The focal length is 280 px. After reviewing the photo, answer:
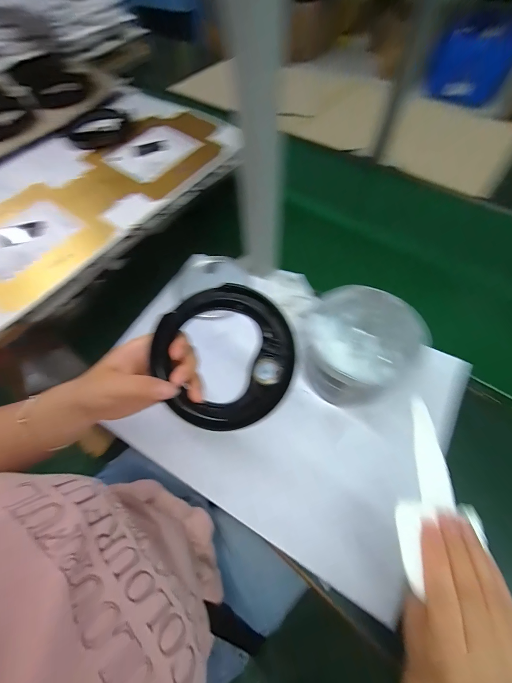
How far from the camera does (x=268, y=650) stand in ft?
2.782

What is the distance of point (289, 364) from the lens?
25.8cm

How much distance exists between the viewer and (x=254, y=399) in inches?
10.28

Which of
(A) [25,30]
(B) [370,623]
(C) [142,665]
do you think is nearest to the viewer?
(C) [142,665]

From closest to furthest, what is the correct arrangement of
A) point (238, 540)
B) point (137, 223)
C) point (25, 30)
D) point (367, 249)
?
point (137, 223) < point (238, 540) < point (367, 249) < point (25, 30)

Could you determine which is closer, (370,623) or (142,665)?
(142,665)

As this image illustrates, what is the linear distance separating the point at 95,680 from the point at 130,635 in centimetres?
2.6

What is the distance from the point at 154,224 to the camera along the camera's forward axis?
447 millimetres

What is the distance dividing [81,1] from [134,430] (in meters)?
1.363

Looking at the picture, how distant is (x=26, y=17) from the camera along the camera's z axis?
77.9 centimetres

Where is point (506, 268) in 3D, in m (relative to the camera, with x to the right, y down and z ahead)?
(0.460, -0.135, 0.507)

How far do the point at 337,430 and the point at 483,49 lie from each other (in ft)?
8.481

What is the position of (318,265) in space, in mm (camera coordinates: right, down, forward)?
(143, -173, 629)

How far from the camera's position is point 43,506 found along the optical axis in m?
0.217

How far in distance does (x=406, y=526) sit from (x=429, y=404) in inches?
7.35

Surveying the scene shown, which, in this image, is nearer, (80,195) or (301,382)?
(301,382)

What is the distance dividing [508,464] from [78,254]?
2.093 feet

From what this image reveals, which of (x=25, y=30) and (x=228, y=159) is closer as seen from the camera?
(x=228, y=159)

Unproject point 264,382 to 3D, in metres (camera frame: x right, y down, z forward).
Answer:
(0.008, 0.039, 0.260)

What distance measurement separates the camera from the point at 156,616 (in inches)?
7.99

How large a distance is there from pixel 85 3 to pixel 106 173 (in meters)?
0.954

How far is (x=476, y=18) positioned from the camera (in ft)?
5.005

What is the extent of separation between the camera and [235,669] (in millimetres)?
387
